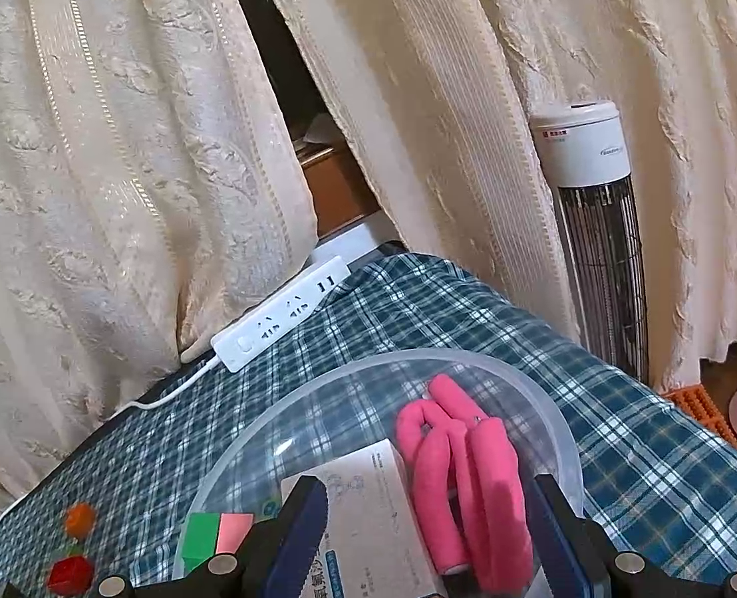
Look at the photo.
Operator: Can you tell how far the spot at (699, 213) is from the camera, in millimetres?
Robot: Estimated at 632 mm.
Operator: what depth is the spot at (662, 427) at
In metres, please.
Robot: Close to 0.154 m.
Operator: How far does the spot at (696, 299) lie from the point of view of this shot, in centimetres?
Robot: 64.9 cm or so.
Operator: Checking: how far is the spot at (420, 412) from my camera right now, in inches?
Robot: Somewhere near 8.6 in.
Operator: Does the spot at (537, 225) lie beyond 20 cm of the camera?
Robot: yes
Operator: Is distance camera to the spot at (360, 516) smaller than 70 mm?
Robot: no
